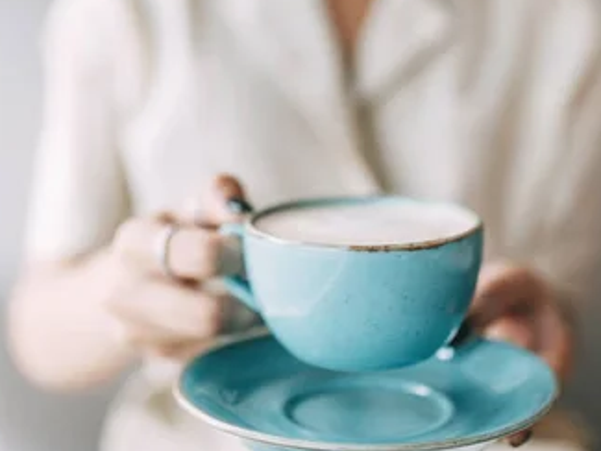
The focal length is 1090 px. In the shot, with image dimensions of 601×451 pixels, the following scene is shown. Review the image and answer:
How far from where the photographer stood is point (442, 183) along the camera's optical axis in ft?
2.73

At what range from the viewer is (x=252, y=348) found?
604 millimetres

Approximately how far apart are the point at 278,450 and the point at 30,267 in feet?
1.18

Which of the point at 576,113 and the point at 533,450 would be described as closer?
the point at 533,450

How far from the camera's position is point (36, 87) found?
0.89 metres

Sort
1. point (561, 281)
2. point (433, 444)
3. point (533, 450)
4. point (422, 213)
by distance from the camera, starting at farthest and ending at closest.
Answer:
point (561, 281), point (533, 450), point (422, 213), point (433, 444)

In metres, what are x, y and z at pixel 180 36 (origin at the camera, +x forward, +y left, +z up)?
(0.79, 0.09, 0.14)

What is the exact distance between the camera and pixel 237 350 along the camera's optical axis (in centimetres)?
60

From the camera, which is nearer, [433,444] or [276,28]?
[433,444]

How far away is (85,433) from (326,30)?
0.39 m

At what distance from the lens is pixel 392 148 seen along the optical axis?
84 cm

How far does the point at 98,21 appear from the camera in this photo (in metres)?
0.78

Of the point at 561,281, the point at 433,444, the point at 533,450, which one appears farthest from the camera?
the point at 561,281

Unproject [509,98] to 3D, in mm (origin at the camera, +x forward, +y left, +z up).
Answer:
(869, -166, 101)

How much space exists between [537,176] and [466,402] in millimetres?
352

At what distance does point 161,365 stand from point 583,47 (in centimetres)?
42

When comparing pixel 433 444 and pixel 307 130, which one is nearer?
pixel 433 444

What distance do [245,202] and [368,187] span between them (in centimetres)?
24

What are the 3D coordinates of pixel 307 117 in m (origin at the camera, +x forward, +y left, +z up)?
(0.80, -0.01, 0.08)

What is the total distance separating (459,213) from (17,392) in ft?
1.61

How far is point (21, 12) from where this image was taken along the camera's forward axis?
88 cm

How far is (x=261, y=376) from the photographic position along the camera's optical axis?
588 millimetres

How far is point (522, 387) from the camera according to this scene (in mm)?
548
